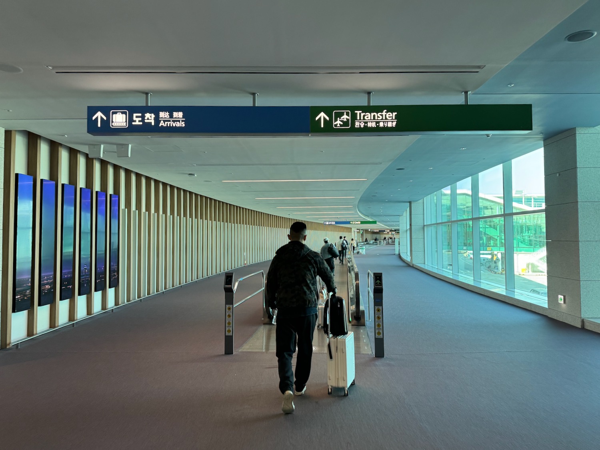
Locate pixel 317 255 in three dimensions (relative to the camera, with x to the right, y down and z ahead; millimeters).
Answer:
(174, 297, 3961)

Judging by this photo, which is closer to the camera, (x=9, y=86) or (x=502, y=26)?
(x=502, y=26)

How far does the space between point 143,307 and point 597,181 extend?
9502mm

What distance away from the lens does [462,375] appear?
14.9 ft

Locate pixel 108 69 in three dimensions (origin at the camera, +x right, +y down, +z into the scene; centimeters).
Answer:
(-189, -153, 400)

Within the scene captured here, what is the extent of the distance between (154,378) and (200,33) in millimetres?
3629

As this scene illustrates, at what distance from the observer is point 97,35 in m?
3.32

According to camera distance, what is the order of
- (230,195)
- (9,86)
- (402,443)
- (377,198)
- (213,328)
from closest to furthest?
(402,443) → (9,86) → (213,328) → (230,195) → (377,198)

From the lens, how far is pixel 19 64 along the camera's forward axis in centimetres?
380

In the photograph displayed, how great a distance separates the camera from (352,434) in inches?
126

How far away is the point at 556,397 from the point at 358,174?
7548mm

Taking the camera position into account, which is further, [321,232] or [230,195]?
[321,232]

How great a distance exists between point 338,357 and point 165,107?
3.18m

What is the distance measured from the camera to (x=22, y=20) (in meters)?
3.06

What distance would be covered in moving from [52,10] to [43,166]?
4.78 m

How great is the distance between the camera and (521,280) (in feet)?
35.4

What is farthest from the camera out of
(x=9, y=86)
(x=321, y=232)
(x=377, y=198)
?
(x=321, y=232)

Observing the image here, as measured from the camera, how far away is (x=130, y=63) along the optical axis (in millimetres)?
3865

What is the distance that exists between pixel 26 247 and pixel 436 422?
627 cm

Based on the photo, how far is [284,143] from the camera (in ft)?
23.3

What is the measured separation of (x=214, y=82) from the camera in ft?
14.2

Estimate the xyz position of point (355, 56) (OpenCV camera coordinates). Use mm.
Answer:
(512, -1567, 3775)
